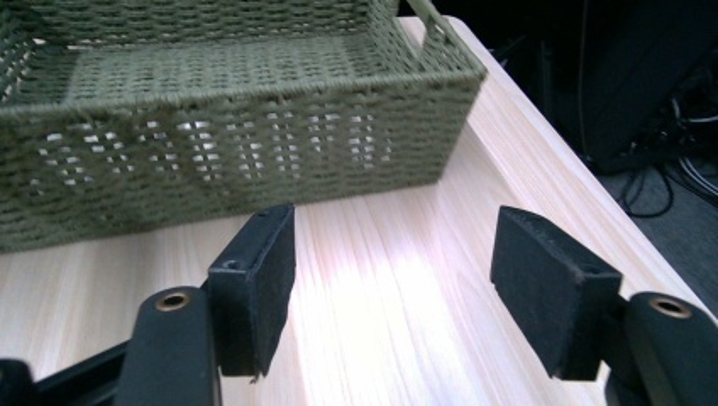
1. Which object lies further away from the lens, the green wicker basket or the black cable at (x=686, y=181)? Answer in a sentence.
Seen from the camera, of the green wicker basket and the black cable at (x=686, y=181) the further one is the black cable.
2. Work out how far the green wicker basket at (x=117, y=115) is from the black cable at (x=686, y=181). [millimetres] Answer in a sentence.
Going straight from the green wicker basket at (x=117, y=115) to the black cable at (x=686, y=181) covers 1767 millimetres.
